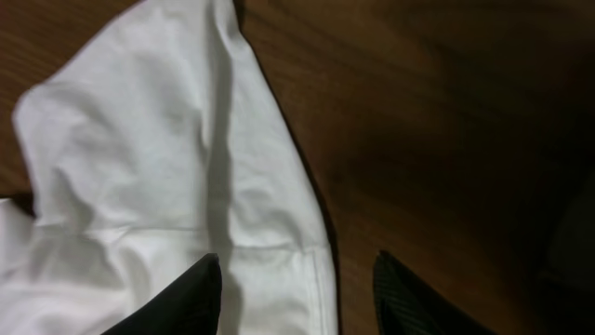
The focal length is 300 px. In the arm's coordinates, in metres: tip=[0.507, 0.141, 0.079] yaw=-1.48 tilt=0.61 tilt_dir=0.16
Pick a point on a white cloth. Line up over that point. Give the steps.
White cloth: at (170, 181)
Spot straight below the gripper: (301, 251)
Offset right in the picture ≈ -0.082 m
Offset up in the picture ≈ 0.041 m
Picture right, in the arm's axes = (cos(yaw), sin(yaw)) = (cos(-1.48), sin(-1.48)) = (0.091, -0.996)
Picture up, in the arm's axes = (-sin(yaw), cos(yaw)) = (0.996, 0.091)
Move = offset right · picture right + offset up · picture up = -0.082 · (0.091, -0.996) + 0.041 · (0.996, 0.091) = (0.033, 0.085) m
Goal = tip + move = (0.507, 0.141) + (0.033, 0.085) = (0.540, 0.226) m
Length of the move = √(0.033² + 0.085²) = 0.091 m
Lined up already (within 0.02 m)? 0.091 ≥ 0.02, so no
